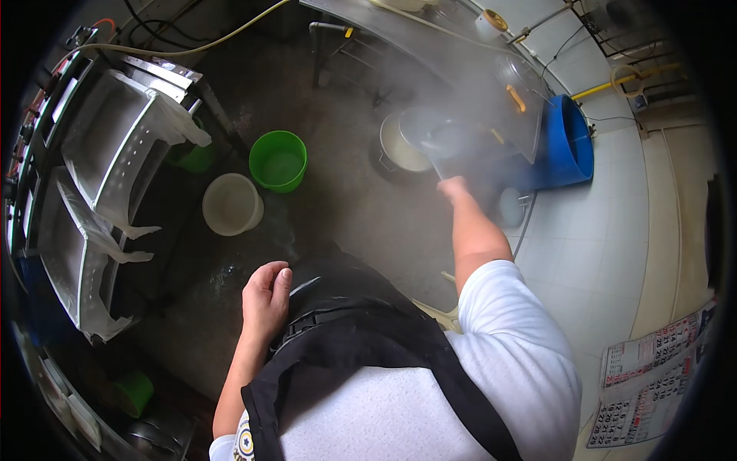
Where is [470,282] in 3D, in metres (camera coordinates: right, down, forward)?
(0.152, 0.067, 0.304)

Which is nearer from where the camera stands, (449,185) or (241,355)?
(241,355)

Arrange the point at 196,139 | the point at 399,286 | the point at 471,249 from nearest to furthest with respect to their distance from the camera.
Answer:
1. the point at 471,249
2. the point at 196,139
3. the point at 399,286

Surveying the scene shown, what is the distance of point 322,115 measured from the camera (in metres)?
1.335

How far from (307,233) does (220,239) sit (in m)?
0.530

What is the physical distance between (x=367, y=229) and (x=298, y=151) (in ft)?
1.979

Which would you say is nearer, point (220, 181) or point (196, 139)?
point (196, 139)

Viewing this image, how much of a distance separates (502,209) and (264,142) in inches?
57.46

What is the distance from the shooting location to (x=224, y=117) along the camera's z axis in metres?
0.765

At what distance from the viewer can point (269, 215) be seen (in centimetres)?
128.6

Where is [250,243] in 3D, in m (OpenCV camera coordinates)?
(-0.641, 0.047, 1.245)

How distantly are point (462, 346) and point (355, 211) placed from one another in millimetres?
1225

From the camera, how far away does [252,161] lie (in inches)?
39.40

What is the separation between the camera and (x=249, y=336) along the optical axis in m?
0.315

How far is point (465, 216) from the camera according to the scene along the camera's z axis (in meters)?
0.464

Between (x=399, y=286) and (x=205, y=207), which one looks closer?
(x=205, y=207)

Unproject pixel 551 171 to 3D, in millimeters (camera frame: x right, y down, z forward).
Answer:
(1038, -352, 962)

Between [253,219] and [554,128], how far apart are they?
161.5cm

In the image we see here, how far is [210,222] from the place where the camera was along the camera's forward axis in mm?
967

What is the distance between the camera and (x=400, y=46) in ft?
2.229

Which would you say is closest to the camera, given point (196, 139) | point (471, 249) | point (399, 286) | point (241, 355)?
point (241, 355)

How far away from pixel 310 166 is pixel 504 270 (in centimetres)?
127.3

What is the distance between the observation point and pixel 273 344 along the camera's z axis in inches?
12.85
